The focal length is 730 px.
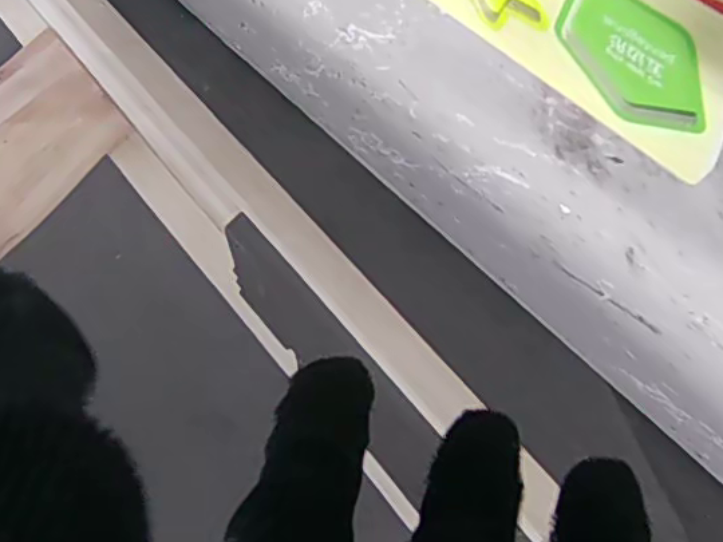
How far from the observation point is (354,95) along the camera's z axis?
0.380m

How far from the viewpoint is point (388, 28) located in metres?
0.291

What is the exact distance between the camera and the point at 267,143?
1.841 feet

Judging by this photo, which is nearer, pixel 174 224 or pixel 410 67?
pixel 410 67

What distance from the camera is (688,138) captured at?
7.63 inches

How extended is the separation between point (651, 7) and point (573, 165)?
0.289ft

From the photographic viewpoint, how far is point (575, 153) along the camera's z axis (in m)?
0.250

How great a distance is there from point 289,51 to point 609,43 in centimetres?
25.2

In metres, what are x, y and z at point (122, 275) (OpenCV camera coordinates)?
(-0.186, 0.003, 0.564)

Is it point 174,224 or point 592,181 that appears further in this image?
point 174,224

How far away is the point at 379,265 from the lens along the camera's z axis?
1.654 ft

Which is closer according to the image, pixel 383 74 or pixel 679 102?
pixel 679 102

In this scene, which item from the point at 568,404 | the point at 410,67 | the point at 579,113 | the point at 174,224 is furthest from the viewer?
the point at 174,224

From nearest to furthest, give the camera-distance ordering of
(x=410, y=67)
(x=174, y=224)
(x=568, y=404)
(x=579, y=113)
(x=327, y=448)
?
(x=327, y=448) < (x=579, y=113) < (x=410, y=67) < (x=568, y=404) < (x=174, y=224)

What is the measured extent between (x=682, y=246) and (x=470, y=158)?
0.352 feet

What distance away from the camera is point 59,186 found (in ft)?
1.959

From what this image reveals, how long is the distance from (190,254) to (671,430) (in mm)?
358

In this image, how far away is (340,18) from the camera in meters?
0.321

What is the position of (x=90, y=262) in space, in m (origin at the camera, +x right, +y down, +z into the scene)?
(-0.213, -0.006, 0.571)

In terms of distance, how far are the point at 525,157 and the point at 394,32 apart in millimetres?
69

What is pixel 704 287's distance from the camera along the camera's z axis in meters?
0.245

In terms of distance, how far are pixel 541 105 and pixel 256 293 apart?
1.080 ft

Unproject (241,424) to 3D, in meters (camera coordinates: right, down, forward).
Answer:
(-0.084, 0.108, 0.505)
